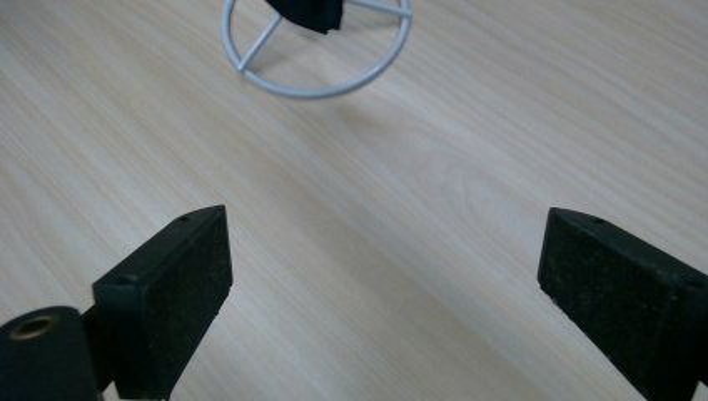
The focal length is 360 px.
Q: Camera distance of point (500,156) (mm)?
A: 227 mm.
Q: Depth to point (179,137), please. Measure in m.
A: 0.247 m.
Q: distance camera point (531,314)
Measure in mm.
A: 202 mm.
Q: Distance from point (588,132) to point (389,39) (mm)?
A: 144 mm.
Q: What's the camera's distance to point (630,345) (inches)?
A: 2.7 in.
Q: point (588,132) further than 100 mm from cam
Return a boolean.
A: True
